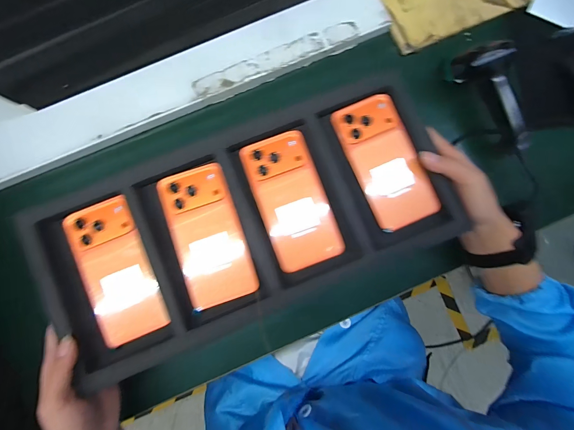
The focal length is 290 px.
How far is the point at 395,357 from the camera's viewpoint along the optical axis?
18.97 inches

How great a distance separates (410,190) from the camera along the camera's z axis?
0.36 meters

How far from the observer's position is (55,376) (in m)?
0.30

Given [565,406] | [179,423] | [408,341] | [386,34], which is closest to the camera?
[565,406]

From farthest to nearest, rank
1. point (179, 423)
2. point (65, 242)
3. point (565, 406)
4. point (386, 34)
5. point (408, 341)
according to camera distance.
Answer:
1. point (179, 423)
2. point (408, 341)
3. point (386, 34)
4. point (65, 242)
5. point (565, 406)

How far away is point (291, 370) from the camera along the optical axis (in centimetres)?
47.9

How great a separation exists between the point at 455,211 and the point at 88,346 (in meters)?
0.45

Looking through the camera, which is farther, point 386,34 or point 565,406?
point 386,34

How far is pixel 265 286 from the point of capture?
34.6 centimetres

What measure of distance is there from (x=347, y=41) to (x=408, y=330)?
0.50m

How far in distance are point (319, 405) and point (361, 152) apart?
0.32m

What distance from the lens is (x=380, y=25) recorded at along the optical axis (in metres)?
0.45

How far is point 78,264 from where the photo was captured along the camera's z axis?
344mm

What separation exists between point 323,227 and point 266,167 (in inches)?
3.97

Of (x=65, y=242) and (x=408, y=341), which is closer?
(x=65, y=242)

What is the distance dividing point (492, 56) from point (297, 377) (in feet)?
1.77

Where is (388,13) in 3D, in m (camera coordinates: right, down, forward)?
(0.160, -0.316, 0.462)

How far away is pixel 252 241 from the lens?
351 millimetres

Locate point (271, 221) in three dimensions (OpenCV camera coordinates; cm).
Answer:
(-1.9, 0.8, 35.5)

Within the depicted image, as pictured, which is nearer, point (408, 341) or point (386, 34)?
point (386, 34)

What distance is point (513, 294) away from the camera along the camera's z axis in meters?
0.37

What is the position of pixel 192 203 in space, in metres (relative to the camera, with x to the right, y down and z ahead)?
(-0.113, -0.014, 0.352)

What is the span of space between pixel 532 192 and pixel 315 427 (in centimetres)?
42.4
